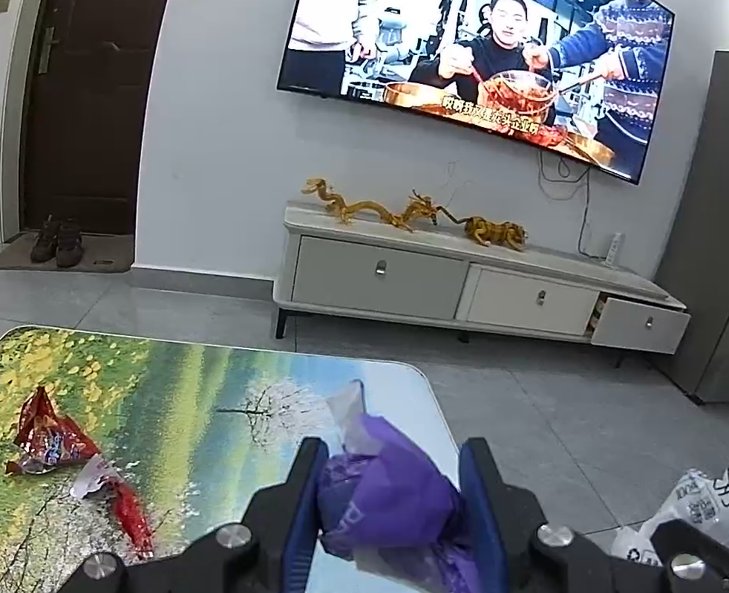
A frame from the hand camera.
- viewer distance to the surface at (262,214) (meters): 1.67
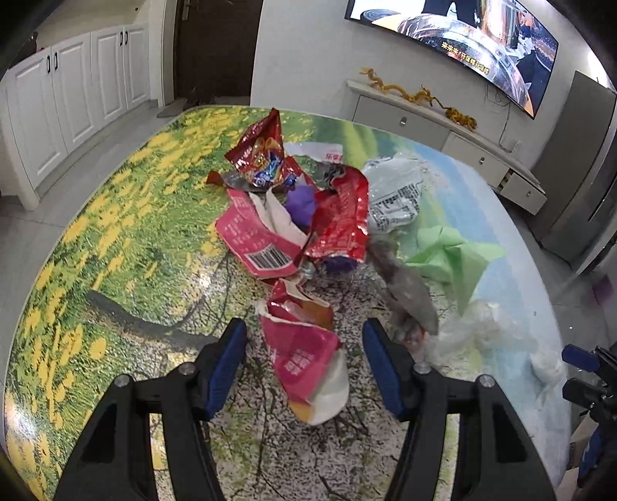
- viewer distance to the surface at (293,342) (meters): 0.10
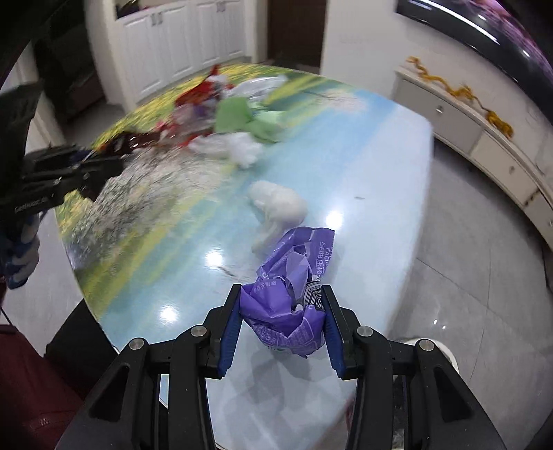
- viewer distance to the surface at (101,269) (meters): 0.16
